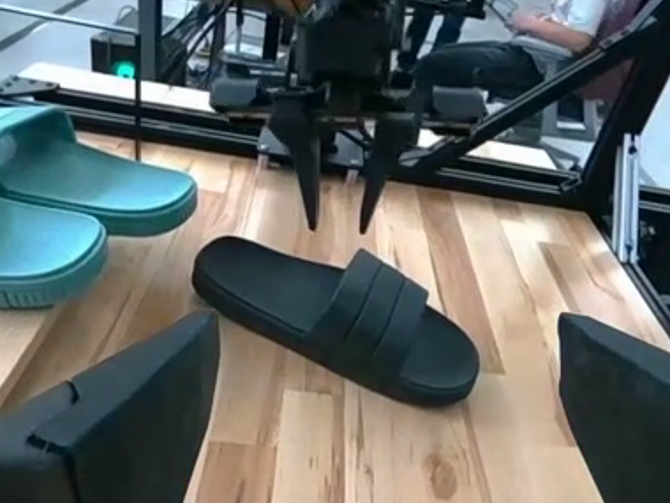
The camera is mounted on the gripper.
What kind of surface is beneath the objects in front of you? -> A light wooden tabletop
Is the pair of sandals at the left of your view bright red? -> No, the sandals at the left are teal.
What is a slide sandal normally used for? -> It is worn on the foot as casual, easy slip-on footwear.
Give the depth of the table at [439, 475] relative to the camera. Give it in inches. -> Approximately 14.8 inches.
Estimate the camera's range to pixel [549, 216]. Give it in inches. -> Approximately 27.9 inches.
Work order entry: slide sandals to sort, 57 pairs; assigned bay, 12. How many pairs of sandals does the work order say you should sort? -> 57 pairs
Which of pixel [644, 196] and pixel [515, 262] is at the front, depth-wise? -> That's pixel [515, 262].
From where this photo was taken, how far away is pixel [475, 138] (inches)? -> 26.5 inches, roughly.
